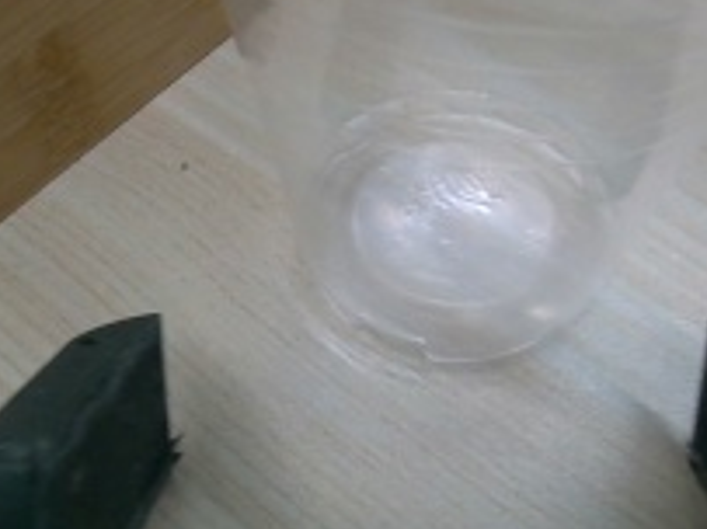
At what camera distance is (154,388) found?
85mm

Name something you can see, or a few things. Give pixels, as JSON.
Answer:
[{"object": "clear cup", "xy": [447, 120]}]

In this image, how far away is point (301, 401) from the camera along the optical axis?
0.108m

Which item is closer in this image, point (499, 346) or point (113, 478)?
point (113, 478)

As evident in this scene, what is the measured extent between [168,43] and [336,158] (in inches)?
1.44

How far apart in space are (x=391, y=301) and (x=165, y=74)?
60mm

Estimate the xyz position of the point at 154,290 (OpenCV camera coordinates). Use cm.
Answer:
(-3.1, 0.4, 11.8)

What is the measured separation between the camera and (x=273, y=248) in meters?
0.122

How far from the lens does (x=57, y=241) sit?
123 mm

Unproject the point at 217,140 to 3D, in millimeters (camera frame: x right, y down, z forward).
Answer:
(-24, -21, 134)

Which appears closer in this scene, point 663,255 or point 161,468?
point 161,468

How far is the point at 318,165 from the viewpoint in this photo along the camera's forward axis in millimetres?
127

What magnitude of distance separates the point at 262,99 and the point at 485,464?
0.075 metres

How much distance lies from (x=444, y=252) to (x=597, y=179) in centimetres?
2.9

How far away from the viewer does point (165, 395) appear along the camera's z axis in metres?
0.088

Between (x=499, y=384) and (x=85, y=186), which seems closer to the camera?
(x=499, y=384)

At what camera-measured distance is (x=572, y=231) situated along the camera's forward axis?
4.69 inches

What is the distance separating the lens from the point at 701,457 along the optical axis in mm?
100
